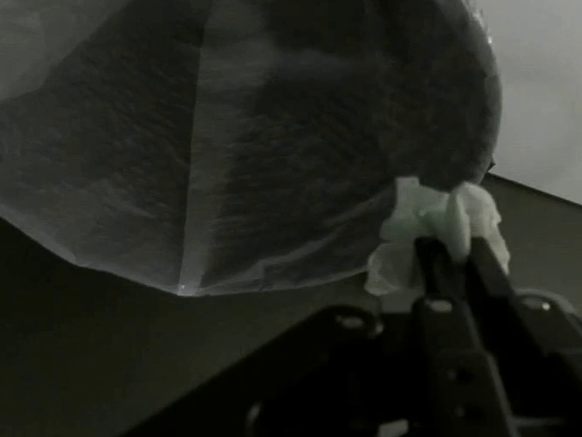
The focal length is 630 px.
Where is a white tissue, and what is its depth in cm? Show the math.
Pixel: (455, 215)
Edge pixels: (381, 238), (500, 216)
Apparent span = sqrt((500 - 381)^2 + (238 - 216)^2) = 121 px
Physical span: about 3.4 cm
Depth = focal length * physical span / apparent span = 630 * 3.4 / 121 = 17.7 cm
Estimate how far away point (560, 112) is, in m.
0.69
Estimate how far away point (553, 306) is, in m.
0.13
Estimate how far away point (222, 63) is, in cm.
49.1
